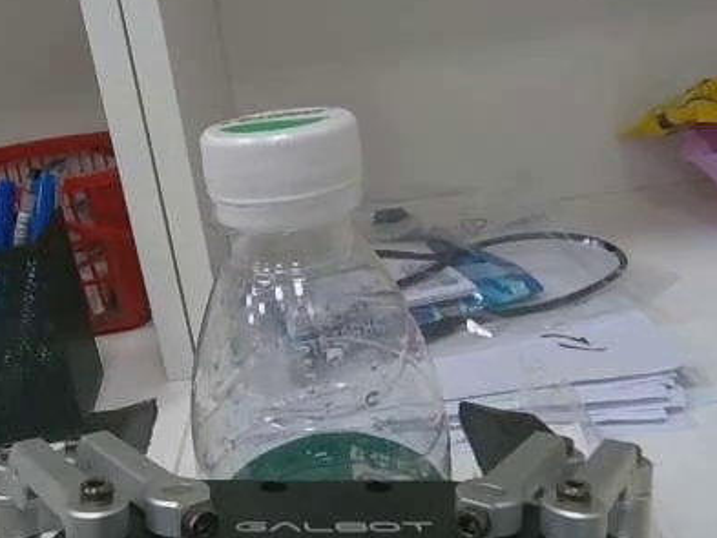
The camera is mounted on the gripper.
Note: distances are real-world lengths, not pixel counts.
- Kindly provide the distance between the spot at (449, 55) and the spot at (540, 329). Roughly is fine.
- 11 inches
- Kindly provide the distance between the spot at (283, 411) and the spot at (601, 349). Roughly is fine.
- 10 inches
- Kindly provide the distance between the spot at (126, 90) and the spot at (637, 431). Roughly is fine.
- 11 inches
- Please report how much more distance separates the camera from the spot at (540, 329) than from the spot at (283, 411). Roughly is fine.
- 9 inches
